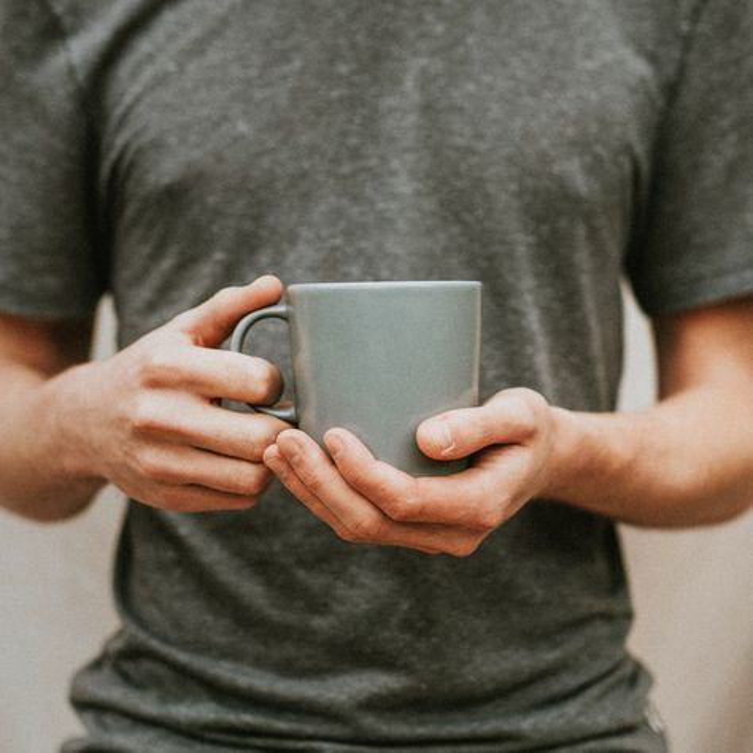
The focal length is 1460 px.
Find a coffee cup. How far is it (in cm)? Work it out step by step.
Location: (377, 359)
Opposite edges: (231, 343), (478, 372)
Span in pixels = √((478 - 231)² + (372 - 343)²) = 249 px
Physical span ≈ 11.2 cm
Distance from the camera = focal length × physical span / span in pixels = 1460 × 11.2 / 249 = 65.7 cm
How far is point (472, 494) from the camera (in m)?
0.67
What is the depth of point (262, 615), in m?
0.85
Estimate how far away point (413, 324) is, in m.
0.65
